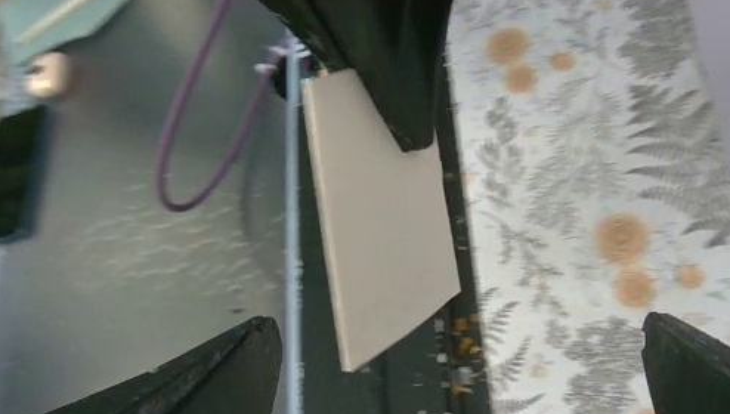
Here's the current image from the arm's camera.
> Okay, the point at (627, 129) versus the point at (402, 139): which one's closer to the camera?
The point at (402, 139).
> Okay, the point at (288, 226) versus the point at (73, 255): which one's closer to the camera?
The point at (288, 226).
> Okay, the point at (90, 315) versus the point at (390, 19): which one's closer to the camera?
The point at (390, 19).
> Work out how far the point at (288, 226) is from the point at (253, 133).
11.9 cm.
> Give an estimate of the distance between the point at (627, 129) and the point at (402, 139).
34.1 cm.
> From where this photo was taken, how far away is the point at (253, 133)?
65.1 cm.
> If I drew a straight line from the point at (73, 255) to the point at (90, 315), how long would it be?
7.7 cm.
